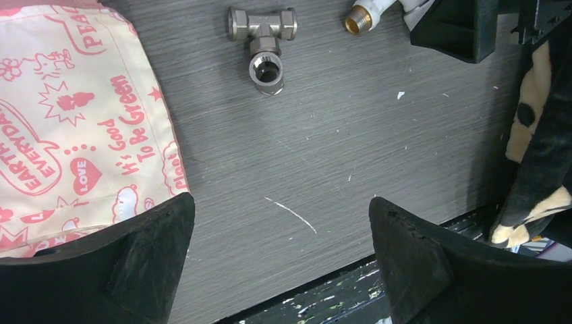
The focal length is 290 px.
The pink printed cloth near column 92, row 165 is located 172 millimetres from the end effector's fingertips.
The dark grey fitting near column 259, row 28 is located 149 millimetres from the end effector's fingertips.
